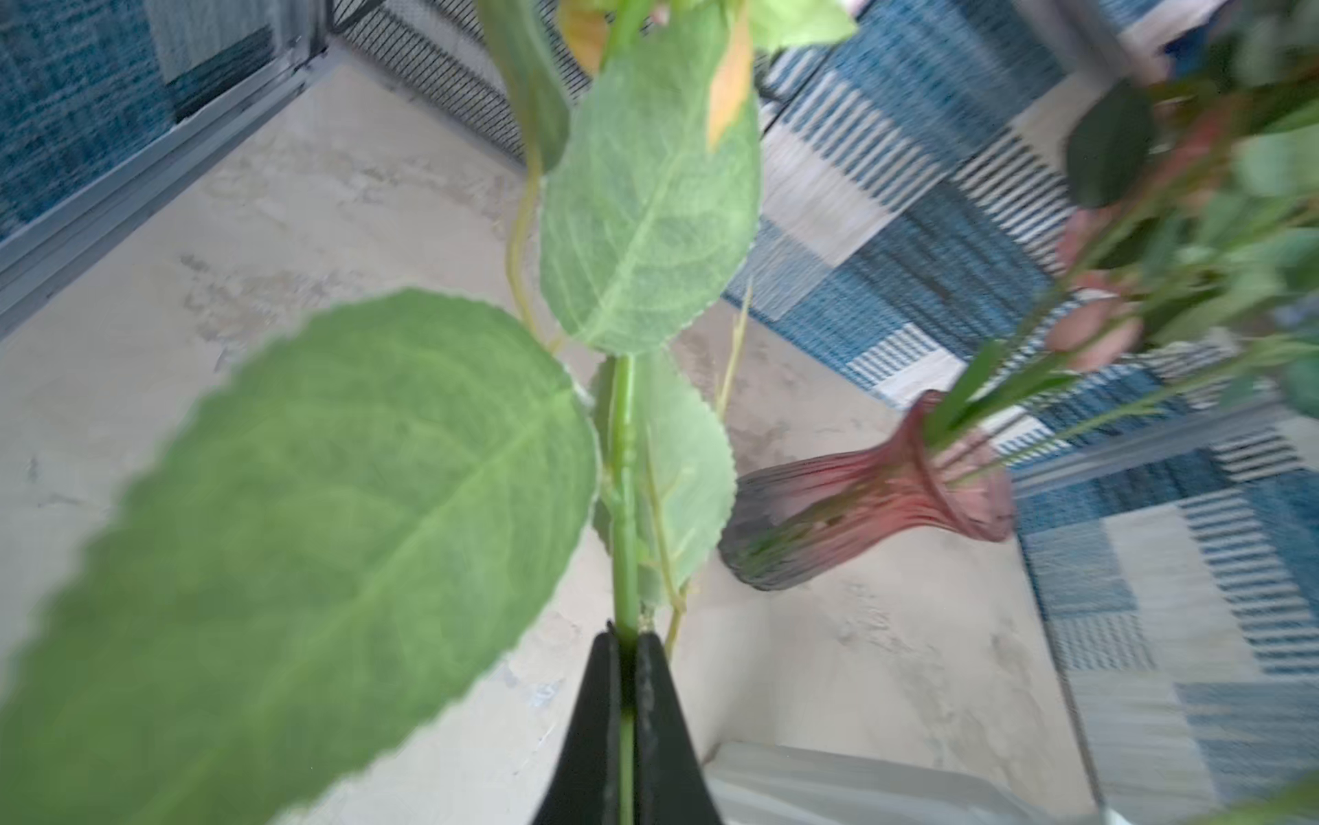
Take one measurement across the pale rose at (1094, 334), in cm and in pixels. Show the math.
Real size ≈ 3.5 cm
Opposite edges: (1075, 309), (1114, 360)
Size in pixels = sqrt((1114 - 1075)^2 + (360 - 309)^2) = 64 px
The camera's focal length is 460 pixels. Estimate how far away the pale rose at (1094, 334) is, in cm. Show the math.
Depth = focal length * real size / size in pixels = 460 * 3.5 / 64 = 25.2 cm
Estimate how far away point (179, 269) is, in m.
0.317
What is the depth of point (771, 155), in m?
0.510
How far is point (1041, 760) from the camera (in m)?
0.555
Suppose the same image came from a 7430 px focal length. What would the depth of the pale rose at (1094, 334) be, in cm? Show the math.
Depth = focal length * real size / size in pixels = 7430 * 3.5 / 64 = 406.3 cm
